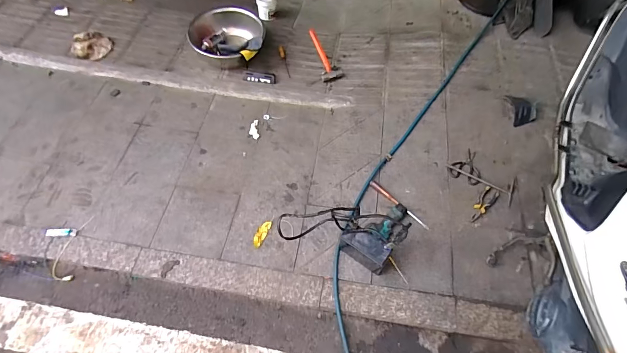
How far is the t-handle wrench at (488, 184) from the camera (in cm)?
146.0
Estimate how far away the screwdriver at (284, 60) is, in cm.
187.3
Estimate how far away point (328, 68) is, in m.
1.81
